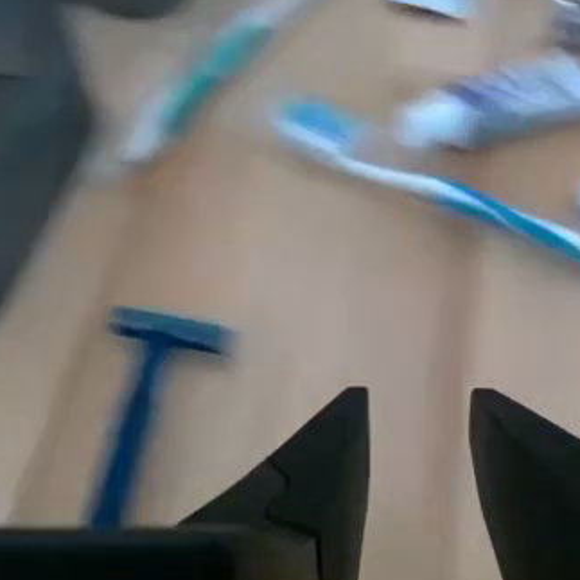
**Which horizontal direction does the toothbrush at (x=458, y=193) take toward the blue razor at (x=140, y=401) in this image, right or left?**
Left

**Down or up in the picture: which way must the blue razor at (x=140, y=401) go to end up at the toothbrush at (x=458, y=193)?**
Up

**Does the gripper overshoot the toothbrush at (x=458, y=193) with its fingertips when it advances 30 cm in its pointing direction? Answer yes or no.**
Yes

